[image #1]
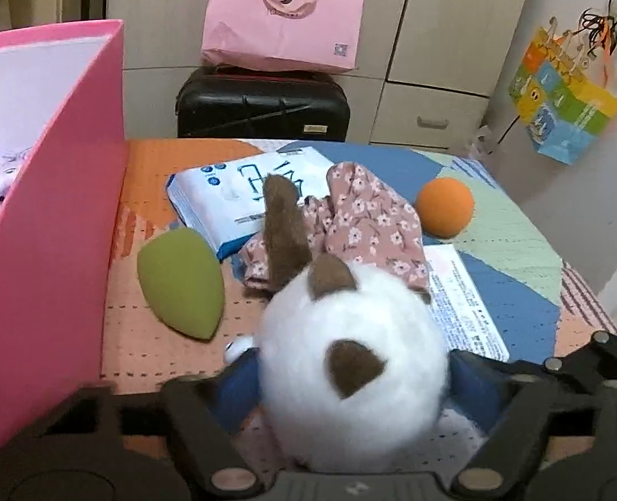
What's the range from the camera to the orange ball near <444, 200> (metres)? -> 0.265 m
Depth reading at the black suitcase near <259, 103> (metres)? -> 0.771 m
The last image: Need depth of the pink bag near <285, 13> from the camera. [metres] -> 0.741 m
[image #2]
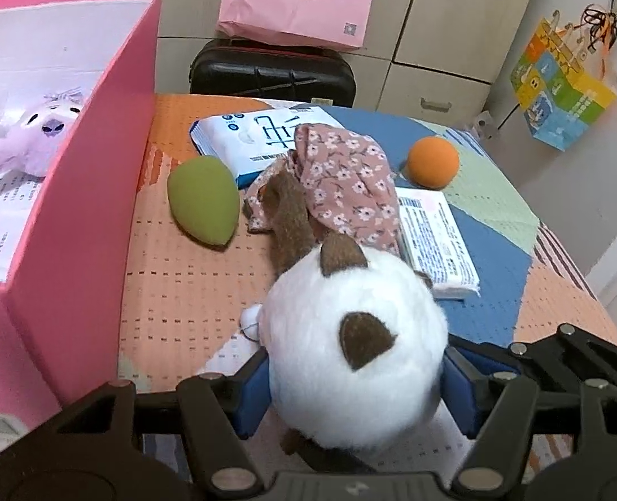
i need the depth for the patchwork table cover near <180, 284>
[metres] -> 0.209 m
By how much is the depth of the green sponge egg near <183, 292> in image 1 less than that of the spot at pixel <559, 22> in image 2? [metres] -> 0.545 m
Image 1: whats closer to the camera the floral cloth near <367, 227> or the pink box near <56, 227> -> the pink box
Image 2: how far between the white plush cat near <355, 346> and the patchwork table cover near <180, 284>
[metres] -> 0.119 m
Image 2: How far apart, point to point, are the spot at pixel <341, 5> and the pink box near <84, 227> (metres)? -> 0.841 m
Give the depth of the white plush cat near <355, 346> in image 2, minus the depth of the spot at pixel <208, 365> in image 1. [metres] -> -0.061 m
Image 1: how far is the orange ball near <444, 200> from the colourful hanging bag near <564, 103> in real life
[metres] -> 0.632 m
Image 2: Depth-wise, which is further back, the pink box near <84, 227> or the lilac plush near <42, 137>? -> the lilac plush
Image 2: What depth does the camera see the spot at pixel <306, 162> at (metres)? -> 0.203 m
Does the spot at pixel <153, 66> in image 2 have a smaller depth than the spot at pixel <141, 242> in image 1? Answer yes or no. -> no
